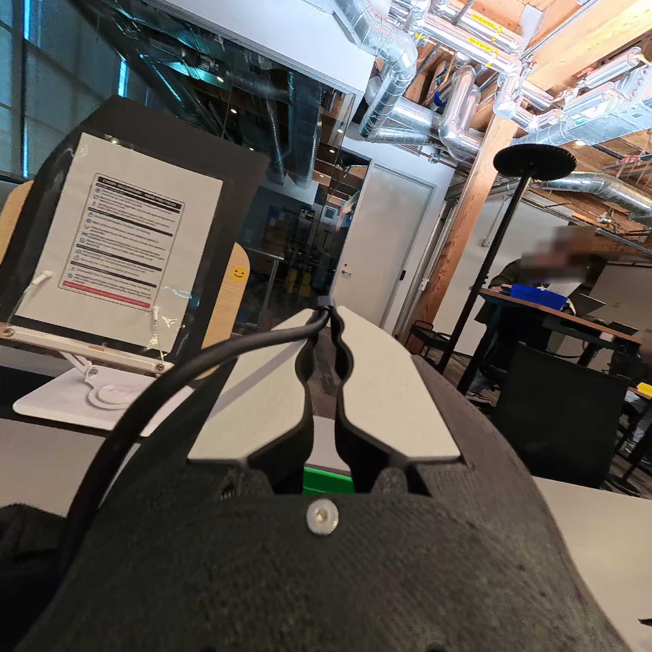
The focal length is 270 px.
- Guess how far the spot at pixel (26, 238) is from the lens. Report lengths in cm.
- roughly 38.9 cm
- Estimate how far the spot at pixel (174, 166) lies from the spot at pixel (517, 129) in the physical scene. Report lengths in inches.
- roughly 141.8 in
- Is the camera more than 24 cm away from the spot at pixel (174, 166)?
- yes
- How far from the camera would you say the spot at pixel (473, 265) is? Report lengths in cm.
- roughly 491.7 cm
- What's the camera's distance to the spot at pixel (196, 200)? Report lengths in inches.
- roughly 16.9 in
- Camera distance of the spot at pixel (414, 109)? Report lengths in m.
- roughly 2.873 m
